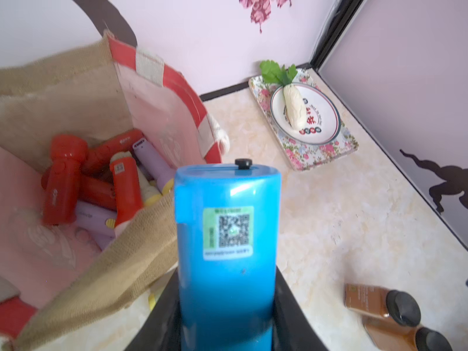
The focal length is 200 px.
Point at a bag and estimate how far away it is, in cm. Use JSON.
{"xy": [98, 90], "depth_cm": 27.4}
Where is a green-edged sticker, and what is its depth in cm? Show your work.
Pixel: (226, 223)
Opposite edges: (228, 208), (228, 259)
Size in the image = 259 − 208 = 51 px
Actual size ≈ 1.6 cm
Depth = focal length × actual size / size in the image = 200 × 1.6 / 51 = 6.3 cm
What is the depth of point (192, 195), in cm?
6.1
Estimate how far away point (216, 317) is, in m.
0.067
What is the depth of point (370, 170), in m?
0.523
